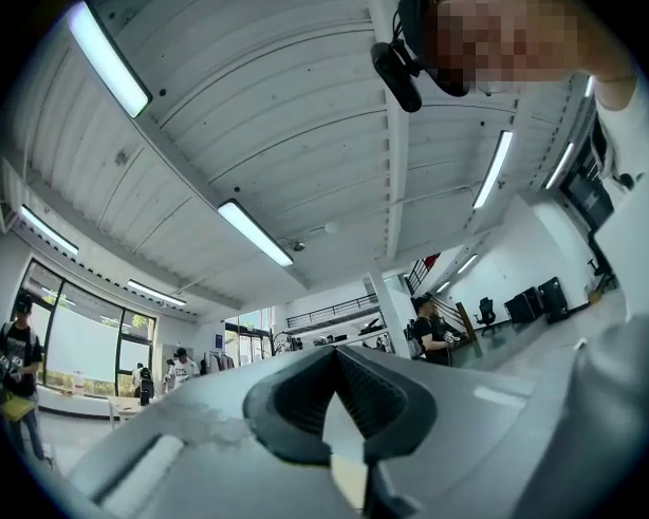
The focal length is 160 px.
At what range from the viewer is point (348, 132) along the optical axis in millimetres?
1000

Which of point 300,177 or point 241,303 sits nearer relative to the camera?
point 300,177

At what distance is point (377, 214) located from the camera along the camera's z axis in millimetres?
1776

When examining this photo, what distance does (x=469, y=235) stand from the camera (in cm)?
225.5

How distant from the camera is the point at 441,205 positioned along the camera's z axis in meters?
1.82

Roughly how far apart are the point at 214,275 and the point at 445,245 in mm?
3724

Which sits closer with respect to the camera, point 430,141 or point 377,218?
point 430,141

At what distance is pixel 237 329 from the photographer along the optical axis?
12.268 ft

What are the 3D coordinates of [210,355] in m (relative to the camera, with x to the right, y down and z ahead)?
(-2.530, 2.115, 2.767)

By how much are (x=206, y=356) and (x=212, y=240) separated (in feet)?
9.59

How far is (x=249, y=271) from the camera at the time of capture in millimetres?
2138

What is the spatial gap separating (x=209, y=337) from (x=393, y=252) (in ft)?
14.01

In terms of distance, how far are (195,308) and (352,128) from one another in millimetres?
3766

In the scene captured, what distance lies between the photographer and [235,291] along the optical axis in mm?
2478

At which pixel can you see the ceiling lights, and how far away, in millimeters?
(253,233), 1243 millimeters

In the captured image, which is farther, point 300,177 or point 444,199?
point 444,199

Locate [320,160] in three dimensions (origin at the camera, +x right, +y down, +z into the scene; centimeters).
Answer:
(-3.1, -78.9, 115.0)

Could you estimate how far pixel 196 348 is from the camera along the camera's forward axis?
2614 mm
